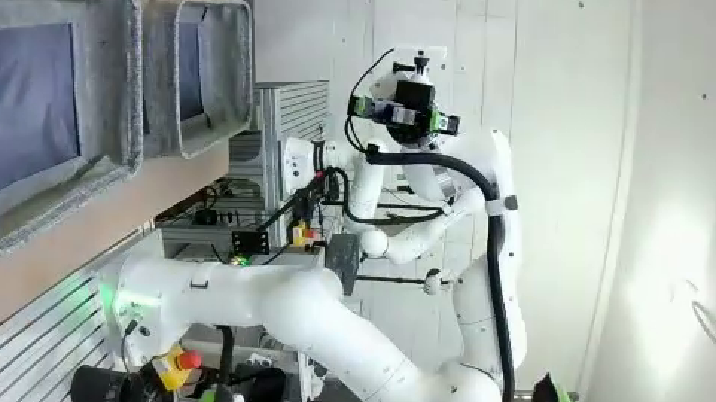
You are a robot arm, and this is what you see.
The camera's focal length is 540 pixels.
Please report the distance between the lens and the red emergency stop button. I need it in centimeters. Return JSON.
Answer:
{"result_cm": 104.6}
